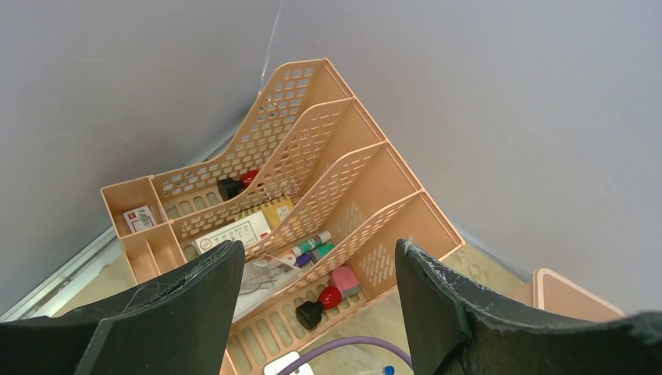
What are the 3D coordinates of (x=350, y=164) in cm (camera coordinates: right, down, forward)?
(1.8, -3.4, 43.6)

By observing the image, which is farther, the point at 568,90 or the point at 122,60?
the point at 568,90

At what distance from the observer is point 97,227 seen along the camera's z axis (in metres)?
0.52

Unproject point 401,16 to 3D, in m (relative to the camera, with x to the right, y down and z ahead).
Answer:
(0.107, -0.284, 0.545)

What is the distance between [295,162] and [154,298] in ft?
1.52

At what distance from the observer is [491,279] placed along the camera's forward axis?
749 mm

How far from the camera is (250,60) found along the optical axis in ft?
2.17

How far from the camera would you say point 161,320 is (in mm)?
77

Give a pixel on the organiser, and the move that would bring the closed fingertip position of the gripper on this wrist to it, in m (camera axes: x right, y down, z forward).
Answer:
(328, 141), offset (-0.005, -0.103, 0.384)

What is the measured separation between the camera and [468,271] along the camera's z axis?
0.74 m

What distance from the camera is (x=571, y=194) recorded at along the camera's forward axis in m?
0.61

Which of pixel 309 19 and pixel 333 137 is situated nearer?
pixel 333 137

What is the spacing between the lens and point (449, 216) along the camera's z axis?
78.3cm

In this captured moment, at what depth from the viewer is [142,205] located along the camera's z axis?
53.1cm

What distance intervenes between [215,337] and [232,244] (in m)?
0.04

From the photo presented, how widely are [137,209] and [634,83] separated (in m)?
0.76

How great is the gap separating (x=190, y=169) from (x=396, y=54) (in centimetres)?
40.1

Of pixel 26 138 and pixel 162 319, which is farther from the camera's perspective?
pixel 26 138
